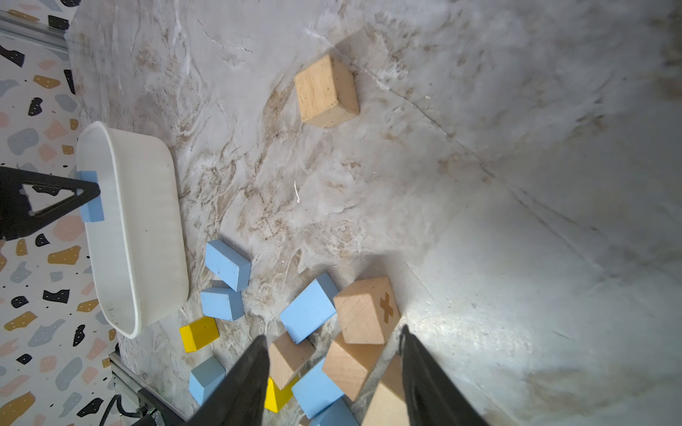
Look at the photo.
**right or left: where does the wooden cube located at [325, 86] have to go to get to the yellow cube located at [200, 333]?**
left

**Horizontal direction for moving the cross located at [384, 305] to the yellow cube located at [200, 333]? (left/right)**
left

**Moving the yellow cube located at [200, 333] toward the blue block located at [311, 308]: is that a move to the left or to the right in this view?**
right

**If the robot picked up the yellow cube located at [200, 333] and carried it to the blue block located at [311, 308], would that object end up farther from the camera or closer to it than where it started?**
closer

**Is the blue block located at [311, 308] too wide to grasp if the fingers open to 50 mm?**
no

